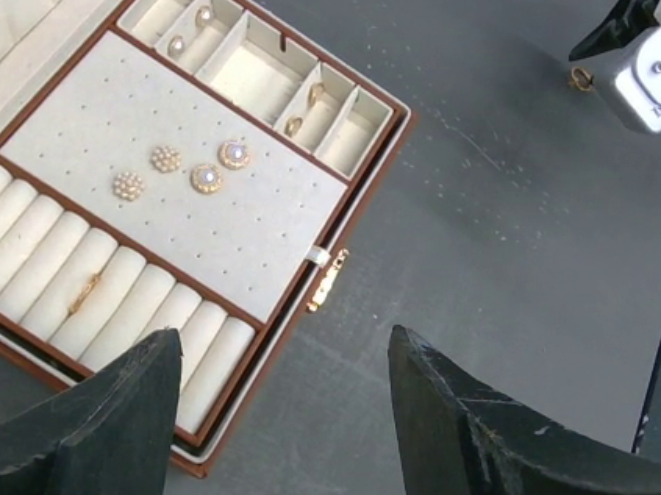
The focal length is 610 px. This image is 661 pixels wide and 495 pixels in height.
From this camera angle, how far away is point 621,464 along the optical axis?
0.234 feet

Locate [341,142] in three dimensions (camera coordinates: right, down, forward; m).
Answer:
(0.005, -0.058, 0.345)

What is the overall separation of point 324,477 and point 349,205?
0.15 m

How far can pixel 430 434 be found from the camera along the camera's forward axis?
10.7cm

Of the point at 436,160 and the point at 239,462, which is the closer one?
the point at 239,462

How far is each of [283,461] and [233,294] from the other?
0.11 m

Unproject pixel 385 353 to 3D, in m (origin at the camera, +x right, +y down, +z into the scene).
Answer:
(0.032, 0.064, 0.370)

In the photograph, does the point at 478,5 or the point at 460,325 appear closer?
the point at 460,325

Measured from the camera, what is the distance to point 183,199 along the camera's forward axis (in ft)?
0.96

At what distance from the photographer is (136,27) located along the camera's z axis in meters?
0.32

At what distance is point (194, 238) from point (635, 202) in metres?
0.34

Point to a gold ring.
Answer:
(86, 291)

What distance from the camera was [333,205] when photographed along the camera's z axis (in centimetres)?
31.6

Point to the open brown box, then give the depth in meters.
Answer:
(292, 238), 0.304 meters

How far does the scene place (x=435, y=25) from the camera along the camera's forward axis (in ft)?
1.51

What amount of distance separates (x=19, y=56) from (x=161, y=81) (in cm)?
6.9

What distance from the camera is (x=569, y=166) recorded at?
0.46m

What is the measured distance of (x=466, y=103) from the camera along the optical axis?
448 millimetres

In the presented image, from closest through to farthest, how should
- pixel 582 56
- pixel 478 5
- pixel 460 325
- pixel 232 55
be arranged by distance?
pixel 232 55
pixel 460 325
pixel 582 56
pixel 478 5
